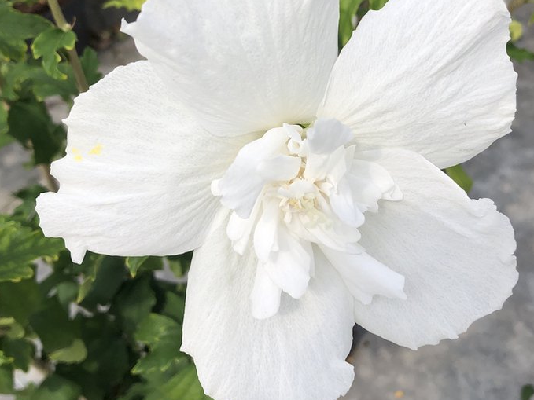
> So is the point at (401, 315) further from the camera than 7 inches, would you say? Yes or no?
yes
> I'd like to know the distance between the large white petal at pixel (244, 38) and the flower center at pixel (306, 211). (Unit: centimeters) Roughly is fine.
Approximately 4 centimeters.
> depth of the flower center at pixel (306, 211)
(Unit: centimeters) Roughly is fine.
The flower center at pixel (306, 211) sits about 23 centimeters away.
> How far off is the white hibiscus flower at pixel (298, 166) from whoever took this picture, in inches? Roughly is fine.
Roughly 9 inches from the viewpoint.
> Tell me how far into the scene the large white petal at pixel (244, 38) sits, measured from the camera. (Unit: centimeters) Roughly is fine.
21 centimeters or so.
